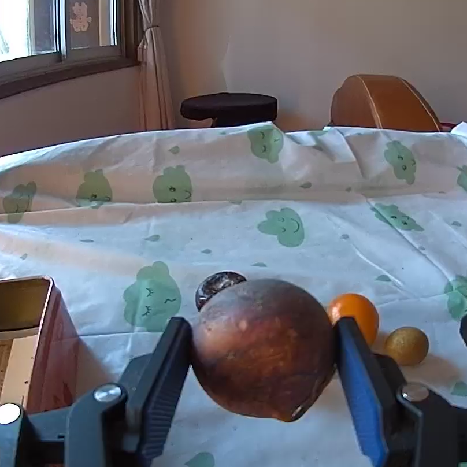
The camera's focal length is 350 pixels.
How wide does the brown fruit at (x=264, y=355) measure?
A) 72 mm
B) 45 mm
B

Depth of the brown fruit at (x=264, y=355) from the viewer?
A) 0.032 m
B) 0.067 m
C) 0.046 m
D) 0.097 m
D

